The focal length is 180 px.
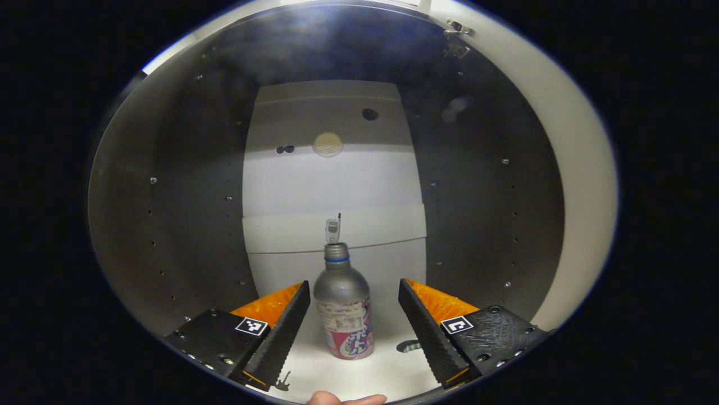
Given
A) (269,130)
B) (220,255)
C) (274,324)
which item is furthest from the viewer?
(269,130)

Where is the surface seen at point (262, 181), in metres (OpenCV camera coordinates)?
(-0.171, -0.045, 0.287)

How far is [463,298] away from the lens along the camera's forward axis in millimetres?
205

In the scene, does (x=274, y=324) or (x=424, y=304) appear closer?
(x=274, y=324)

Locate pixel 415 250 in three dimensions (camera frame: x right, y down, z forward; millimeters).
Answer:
(108, 96, 312)

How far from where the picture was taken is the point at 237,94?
216mm

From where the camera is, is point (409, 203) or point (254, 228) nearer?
point (254, 228)

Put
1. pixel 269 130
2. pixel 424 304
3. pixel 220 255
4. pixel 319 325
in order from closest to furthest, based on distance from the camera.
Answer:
pixel 424 304 < pixel 220 255 < pixel 319 325 < pixel 269 130

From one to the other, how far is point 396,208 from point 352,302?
205 millimetres

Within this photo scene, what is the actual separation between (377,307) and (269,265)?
21.8 centimetres

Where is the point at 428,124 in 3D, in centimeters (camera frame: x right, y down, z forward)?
(12.7, -16.1, 27.4)

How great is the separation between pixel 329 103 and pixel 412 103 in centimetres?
17.8

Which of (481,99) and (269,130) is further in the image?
(269,130)

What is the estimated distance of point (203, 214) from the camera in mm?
168

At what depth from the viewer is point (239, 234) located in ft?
0.852

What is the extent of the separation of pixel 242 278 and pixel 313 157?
0.274 metres

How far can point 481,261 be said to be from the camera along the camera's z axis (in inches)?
7.11

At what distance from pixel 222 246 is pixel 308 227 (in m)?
0.147

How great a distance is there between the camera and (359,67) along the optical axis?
0.297 metres

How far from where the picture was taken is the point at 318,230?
29.0 centimetres

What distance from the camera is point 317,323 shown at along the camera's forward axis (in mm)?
259

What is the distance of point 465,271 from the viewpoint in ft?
0.689

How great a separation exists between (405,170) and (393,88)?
0.266 meters
